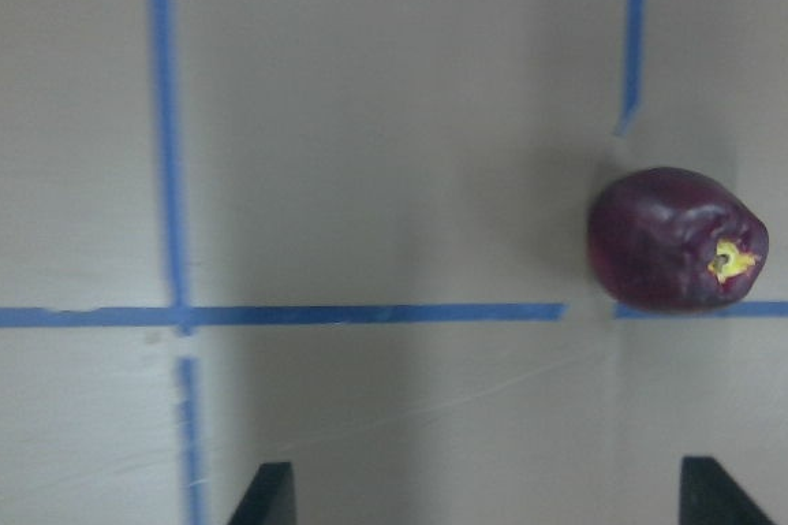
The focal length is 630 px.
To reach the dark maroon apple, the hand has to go right.
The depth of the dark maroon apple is 288 mm.
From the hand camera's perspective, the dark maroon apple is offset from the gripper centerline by 44 mm up.
